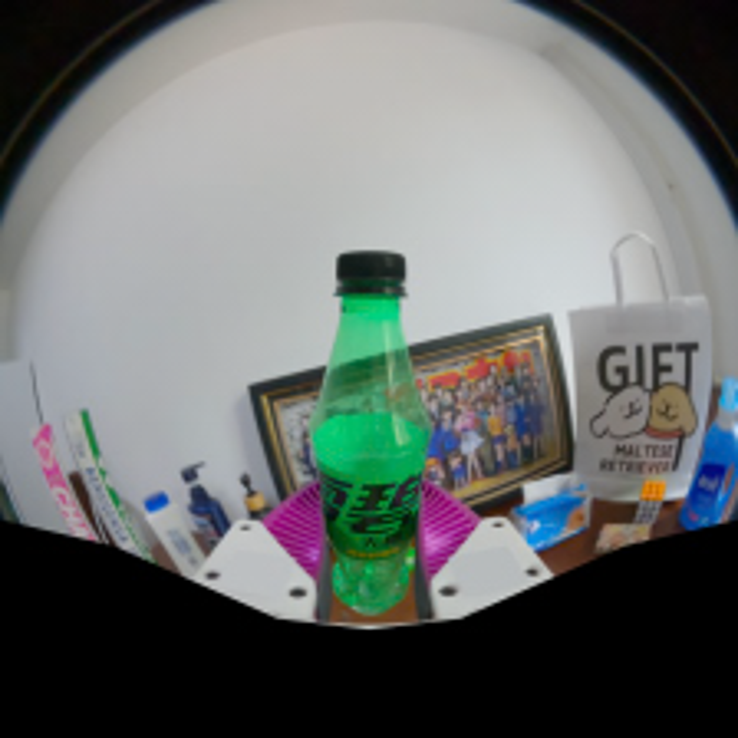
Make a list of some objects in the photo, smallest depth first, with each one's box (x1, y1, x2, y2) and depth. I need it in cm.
blue tissue pack: [511, 484, 590, 550]; 33.4 cm
white bottle: [145, 491, 204, 577]; 35.9 cm
blue spray bottle: [181, 461, 231, 547]; 39.0 cm
small amber bottle: [241, 474, 270, 521]; 42.4 cm
framed group picture: [250, 316, 573, 511]; 51.8 cm

